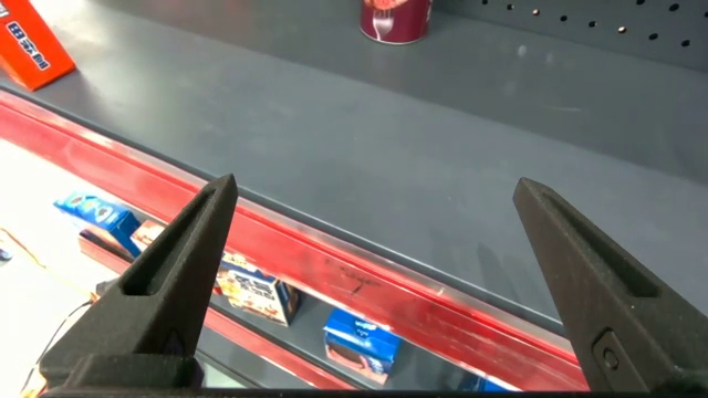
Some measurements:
**Question:** the camera and point x=475, y=55 less than 800 millimetres apart? (yes/no)
**Answer:** yes

**Question:** the camera and point x=72, y=127 less than 100 millimetres apart? (yes/no)
**Answer:** no

**Question:** the camera and point x=663, y=226 less than 400 millimetres apart? (yes/no)
**Answer:** yes

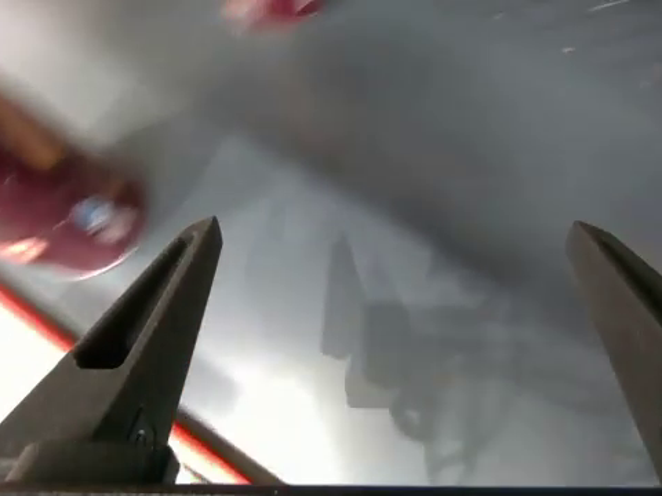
**Question:** the camera and point x=357, y=230 less than 200 millimetres apart? (yes/no)
**Answer:** no

**Question:** the camera and point x=388, y=327 less than 340 millimetres apart? (yes/no)
**Answer:** yes

**Question:** the camera and point x=570, y=444 less than 90 millimetres apart? (yes/no)
**Answer:** no

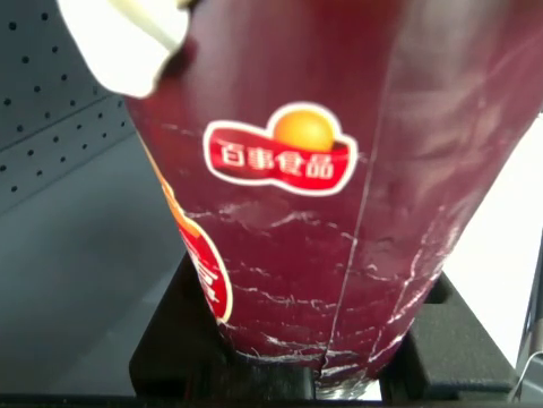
**Question:** the camera and point x=76, y=387 less than 110 millimetres apart? (yes/no)
**Answer:** no

**Question:** the camera and point x=31, y=173 less than 100 millimetres apart? (yes/no)
**Answer:** no

**Question:** the camera and point x=35, y=375 less than 120 millimetres apart? (yes/no)
**Answer:** no

